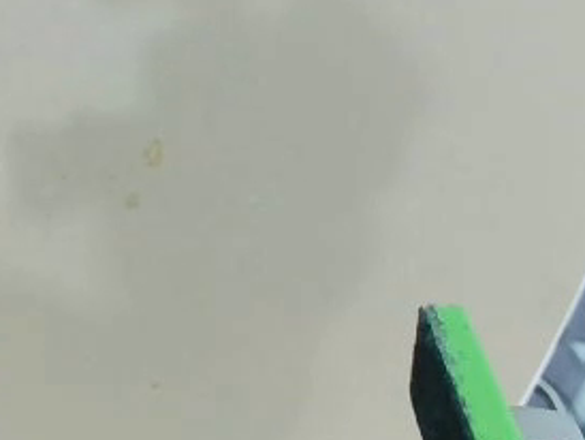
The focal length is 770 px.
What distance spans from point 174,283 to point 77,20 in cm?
12.2

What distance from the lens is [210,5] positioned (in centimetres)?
30.6

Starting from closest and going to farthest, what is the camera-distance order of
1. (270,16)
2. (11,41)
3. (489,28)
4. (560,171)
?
(11,41)
(270,16)
(489,28)
(560,171)

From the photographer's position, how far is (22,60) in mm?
296

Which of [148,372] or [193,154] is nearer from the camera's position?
[193,154]

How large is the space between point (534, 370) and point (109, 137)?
10.03 inches

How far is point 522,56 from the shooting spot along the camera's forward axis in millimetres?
344

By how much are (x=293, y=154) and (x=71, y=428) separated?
0.17 meters

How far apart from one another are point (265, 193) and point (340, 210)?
0.116 ft

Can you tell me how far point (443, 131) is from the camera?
34.6 cm

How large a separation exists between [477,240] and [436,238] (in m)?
0.02

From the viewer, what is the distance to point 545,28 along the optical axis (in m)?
0.34

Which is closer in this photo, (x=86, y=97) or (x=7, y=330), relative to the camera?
(x=86, y=97)

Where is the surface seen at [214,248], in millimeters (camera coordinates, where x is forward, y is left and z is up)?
(340, 34, -13)

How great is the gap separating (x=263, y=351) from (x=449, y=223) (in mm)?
106

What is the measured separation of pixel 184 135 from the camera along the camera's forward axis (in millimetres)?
321

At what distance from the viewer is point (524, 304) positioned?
1.272 ft

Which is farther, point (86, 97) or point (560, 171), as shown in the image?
point (560, 171)

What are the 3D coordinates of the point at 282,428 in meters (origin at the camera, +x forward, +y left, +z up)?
(0.379, 0.003, -0.104)

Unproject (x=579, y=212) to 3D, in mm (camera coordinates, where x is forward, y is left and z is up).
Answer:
(378, -147, 2)

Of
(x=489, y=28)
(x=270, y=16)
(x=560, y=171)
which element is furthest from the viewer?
(x=560, y=171)

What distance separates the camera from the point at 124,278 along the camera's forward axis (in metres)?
0.34

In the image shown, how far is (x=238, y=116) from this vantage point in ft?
1.06
